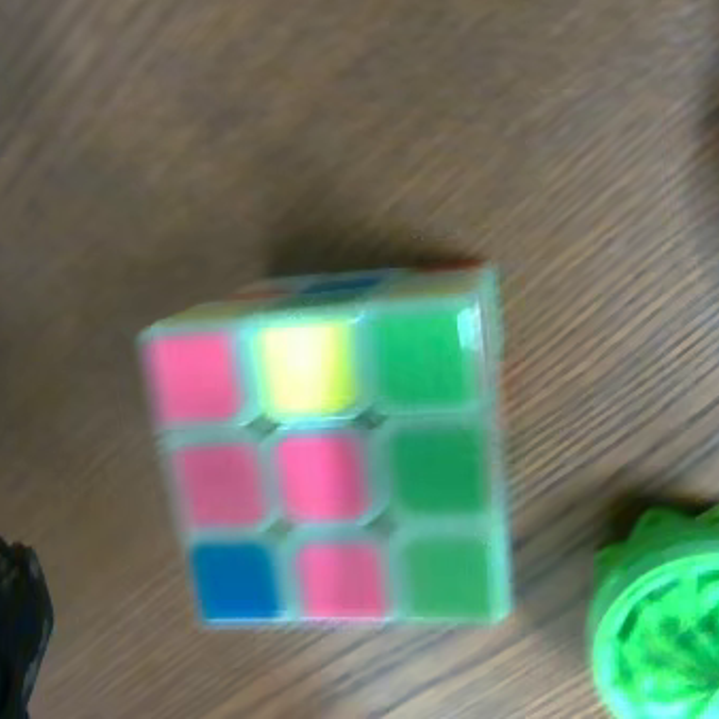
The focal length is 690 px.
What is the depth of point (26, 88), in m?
0.172
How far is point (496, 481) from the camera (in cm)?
11.3
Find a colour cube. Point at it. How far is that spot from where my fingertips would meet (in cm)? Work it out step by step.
Where the fingertips would meet: pixel (381, 587), depth ≈ 9.5 cm
Colour cube: pixel (326, 375), depth ≈ 11.2 cm
Forward = object depth - fingertip depth = 11.2 - 9.5 = 1.7 cm
Right of the fingertips ≈ -0.9 cm
Down from the fingertips ≈ -2.8 cm
Straight-line distance = sqrt(forward^2 + right^2 + down^2) = sqrt(1.7^2 + (-0.9)^2 + (-2.8)^2) = 3.4 cm
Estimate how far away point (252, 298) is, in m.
0.160
